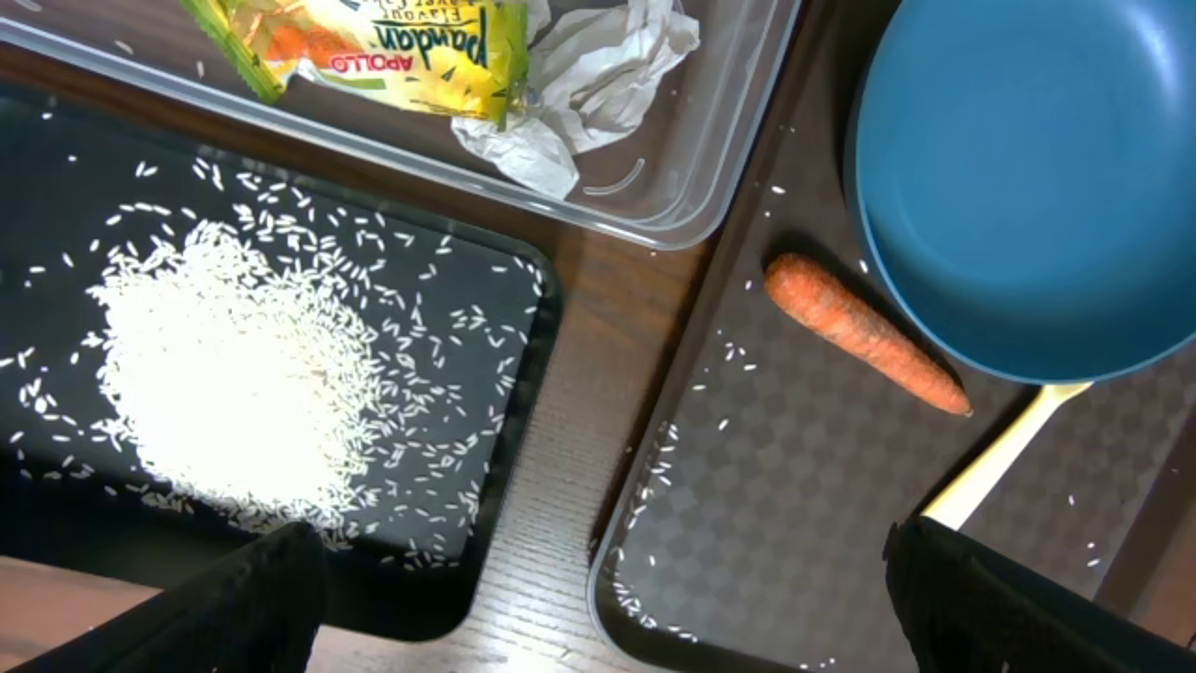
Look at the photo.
(1) Would rotating the camera to the left push the carrot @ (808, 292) further from the centre of view?
A. yes B. no
Solution: A
(2) To set a cup down right next to the carrot, which side of the image should it go on, right or left?
A. left B. right
Solution: B
